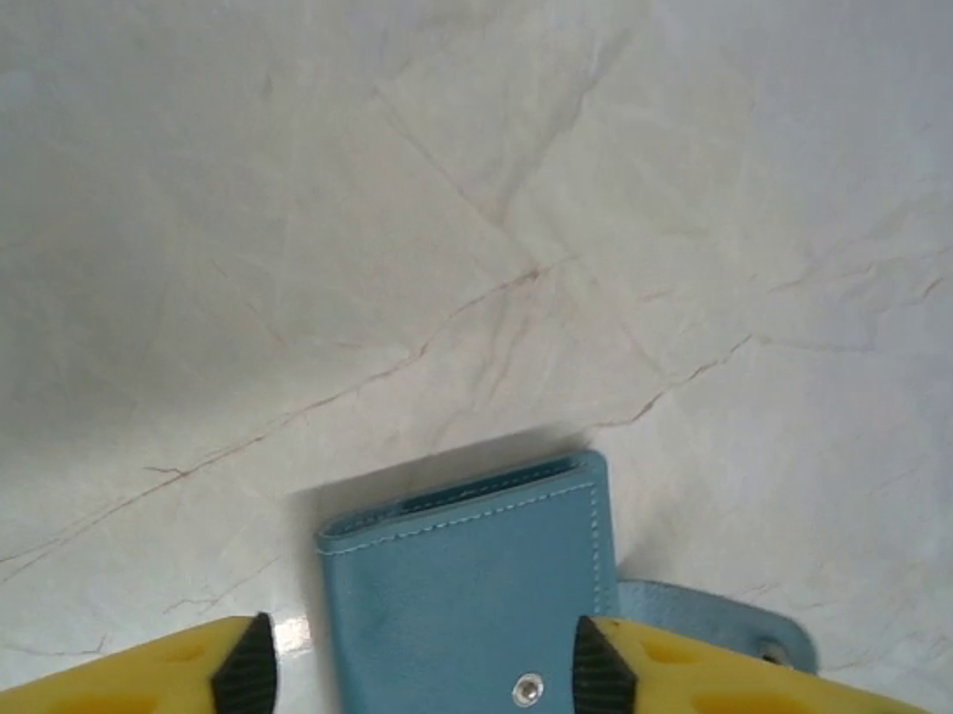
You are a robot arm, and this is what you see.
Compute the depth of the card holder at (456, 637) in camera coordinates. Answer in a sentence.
Along the camera's viewing axis, the card holder at (456, 637) is 16.1 centimeters out.

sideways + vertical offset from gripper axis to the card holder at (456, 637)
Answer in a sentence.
The alignment correction needed for the card holder at (456, 637) in the end effector's frame is 0.8 centimeters to the right and 5.0 centimeters down.

